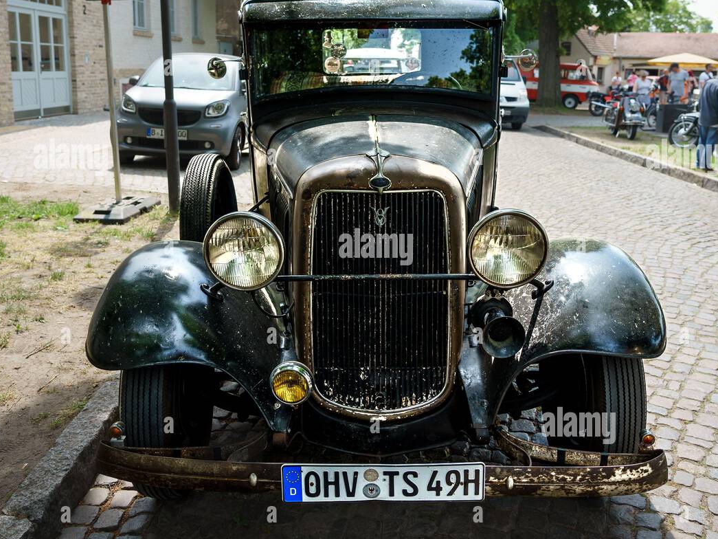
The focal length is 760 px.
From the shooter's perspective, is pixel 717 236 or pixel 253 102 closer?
pixel 253 102

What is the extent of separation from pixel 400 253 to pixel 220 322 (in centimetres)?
82

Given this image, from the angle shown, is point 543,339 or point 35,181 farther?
point 35,181

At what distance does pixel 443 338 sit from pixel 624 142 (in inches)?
644

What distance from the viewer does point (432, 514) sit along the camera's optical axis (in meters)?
3.39

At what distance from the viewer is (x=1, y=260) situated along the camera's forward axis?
6.51 m

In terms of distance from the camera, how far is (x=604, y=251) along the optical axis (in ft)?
11.4

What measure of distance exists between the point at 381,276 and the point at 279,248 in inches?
15.9

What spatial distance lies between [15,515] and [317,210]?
172 cm

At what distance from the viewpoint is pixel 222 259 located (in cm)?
295

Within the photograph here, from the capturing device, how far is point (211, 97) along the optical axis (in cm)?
1171

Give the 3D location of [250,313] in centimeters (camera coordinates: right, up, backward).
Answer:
(-47, -19, -329)

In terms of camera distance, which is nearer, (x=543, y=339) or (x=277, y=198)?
(x=543, y=339)

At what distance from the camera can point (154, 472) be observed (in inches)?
110

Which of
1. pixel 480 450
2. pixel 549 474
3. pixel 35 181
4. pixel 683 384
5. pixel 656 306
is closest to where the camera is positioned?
pixel 549 474

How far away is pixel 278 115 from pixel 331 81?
0.35 meters

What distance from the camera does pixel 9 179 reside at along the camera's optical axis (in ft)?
33.7

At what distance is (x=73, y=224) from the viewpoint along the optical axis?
7.98 m

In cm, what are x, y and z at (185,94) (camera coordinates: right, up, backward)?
(-268, 270, -1186)

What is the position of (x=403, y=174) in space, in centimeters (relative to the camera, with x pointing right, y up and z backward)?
(17, 36, -291)

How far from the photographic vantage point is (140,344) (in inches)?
120

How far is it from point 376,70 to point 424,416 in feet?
6.52

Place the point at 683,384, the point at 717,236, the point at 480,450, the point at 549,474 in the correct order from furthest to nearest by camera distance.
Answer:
the point at 717,236 > the point at 683,384 > the point at 480,450 > the point at 549,474
